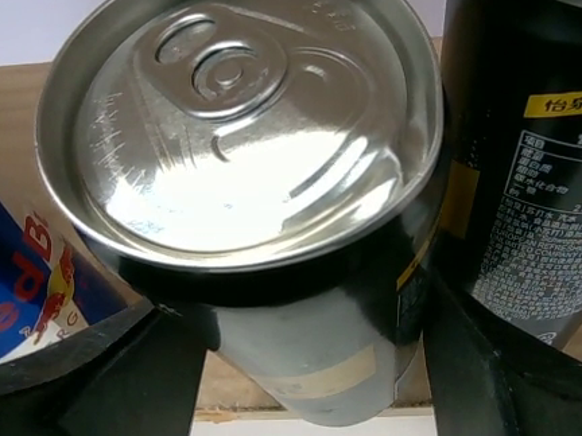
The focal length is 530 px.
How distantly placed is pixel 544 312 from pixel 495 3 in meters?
0.086

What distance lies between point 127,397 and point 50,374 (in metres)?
0.011

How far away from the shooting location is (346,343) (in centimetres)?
10.7

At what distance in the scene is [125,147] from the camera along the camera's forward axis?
0.291ft

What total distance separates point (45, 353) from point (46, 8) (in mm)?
427

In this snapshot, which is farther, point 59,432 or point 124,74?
point 124,74

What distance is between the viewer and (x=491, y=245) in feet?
0.397

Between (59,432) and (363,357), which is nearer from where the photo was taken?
(59,432)

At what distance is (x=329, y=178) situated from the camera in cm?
7.9

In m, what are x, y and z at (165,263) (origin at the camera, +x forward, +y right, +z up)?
(0.079, -0.018, -0.007)

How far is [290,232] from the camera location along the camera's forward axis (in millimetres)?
77

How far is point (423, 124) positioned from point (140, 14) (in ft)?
0.185

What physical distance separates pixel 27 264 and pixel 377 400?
10.4 cm

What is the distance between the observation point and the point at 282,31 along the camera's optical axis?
0.306 ft

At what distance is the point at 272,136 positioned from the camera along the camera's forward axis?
84 millimetres

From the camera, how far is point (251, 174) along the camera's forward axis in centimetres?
8.2

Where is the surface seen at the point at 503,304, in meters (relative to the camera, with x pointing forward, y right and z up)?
(0.136, 0.056, -0.023)

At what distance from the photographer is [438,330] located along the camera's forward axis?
0.310ft

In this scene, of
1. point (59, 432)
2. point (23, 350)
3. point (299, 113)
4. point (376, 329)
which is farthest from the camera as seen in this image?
point (23, 350)

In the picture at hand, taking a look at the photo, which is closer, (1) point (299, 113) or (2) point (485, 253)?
(1) point (299, 113)

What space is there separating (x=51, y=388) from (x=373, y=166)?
0.054 metres

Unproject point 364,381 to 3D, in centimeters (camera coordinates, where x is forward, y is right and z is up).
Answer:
(13.4, 1.9, -4.2)

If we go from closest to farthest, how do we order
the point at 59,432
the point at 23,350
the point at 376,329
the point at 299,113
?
1. the point at 59,432
2. the point at 299,113
3. the point at 376,329
4. the point at 23,350
